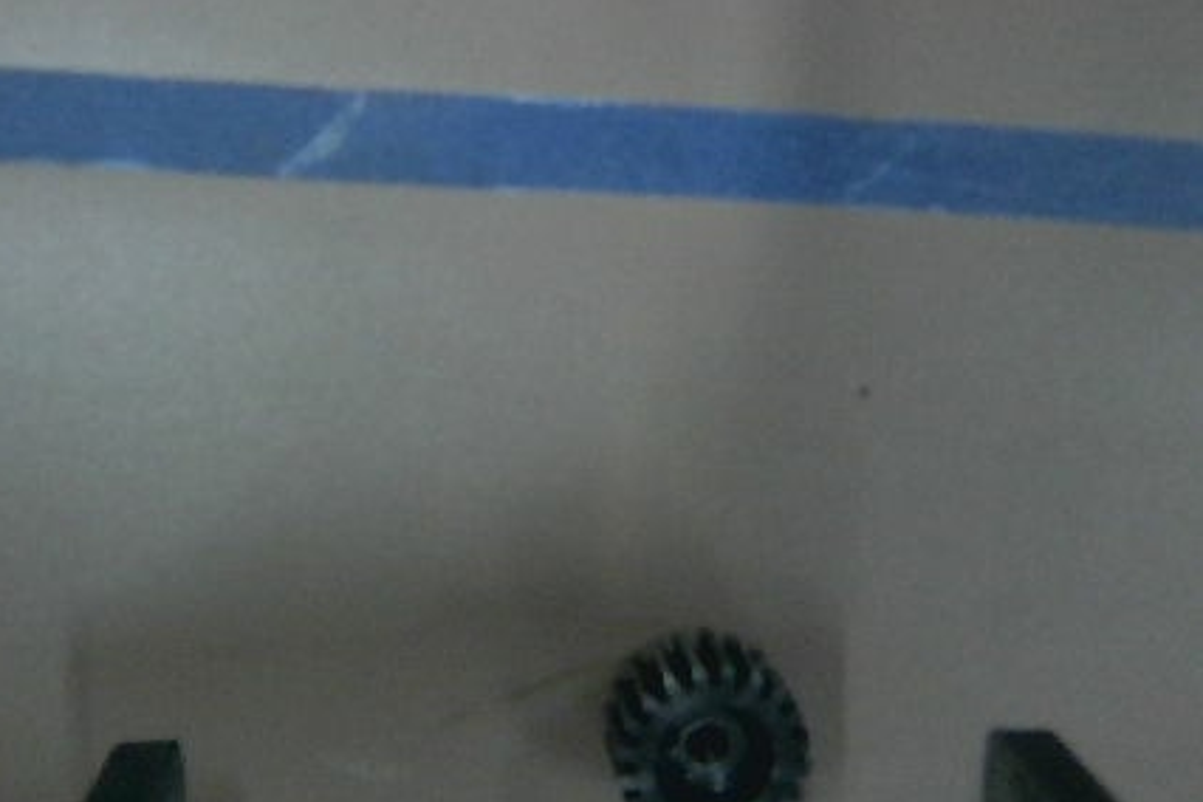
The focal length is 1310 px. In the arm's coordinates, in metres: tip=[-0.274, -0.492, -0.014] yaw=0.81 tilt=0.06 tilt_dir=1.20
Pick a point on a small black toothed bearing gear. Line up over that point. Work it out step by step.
Small black toothed bearing gear: at (707, 744)
Where the gripper would land: (575, 762)
Gap right in the image ≈ 0.013 m
Gap up in the image ≈ 0.007 m
Image right, in the arm's axes = (cos(yaw), sin(yaw)) = (cos(0.81), sin(0.81)) = (0.689, 0.724)
Image up, in the arm's axes = (-sin(yaw), cos(yaw)) = (-0.724, 0.689)
Move = gap right × image right + gap up × image up = 0.013 × (0.689, 0.724) + 0.007 × (-0.724, 0.689) = (0.004, 0.014) m
New position = tip + move = (-0.274, -0.492) + (0.004, 0.014) = (-0.270, -0.478) m
Length of the move = √(0.004² + 0.014²) = 0.015 m
Lined up before the move (within 0.02 m)? 0.015 < 0.02, so yes
